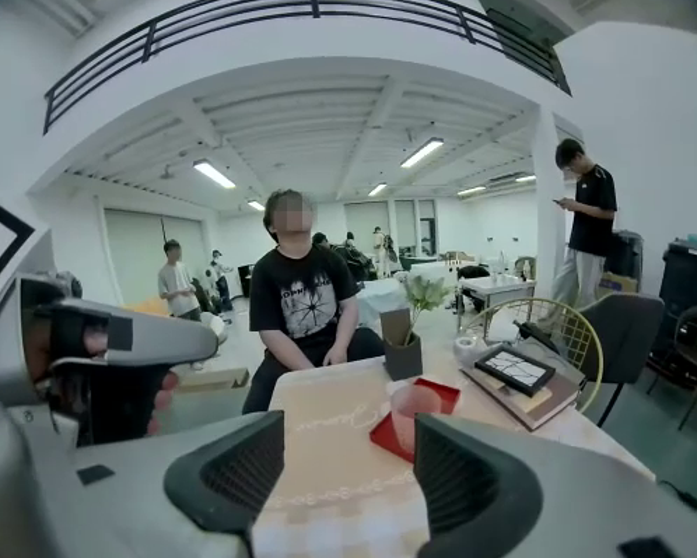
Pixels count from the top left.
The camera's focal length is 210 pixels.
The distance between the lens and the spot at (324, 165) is 368 centimetres.
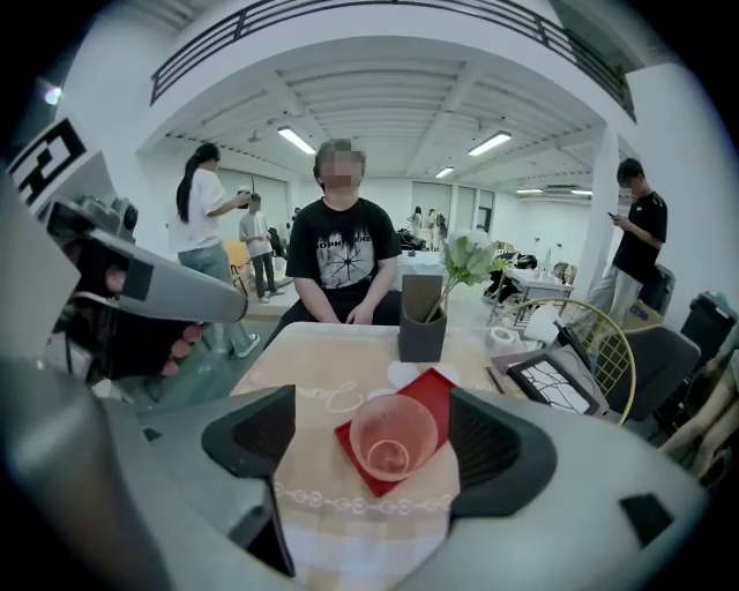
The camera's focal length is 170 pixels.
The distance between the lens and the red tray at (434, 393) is 26 centimetres.
